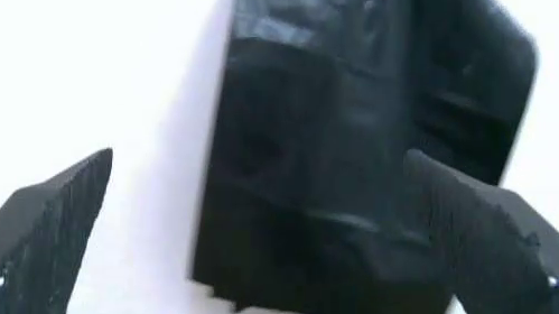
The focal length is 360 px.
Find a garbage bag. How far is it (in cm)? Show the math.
Location: (370, 51)
Opposite edges: (223, 83), (516, 130)
Size in the image = √((516 - 223)² + (130 - 83)²) = 297 px
Real size ≈ 29.6 cm
Depth = focal length × real size / size in the image = 360 × 29.6 / 297 = 35.9 cm
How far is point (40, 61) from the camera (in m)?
0.396
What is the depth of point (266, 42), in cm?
36.5
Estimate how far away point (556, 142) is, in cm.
49.6
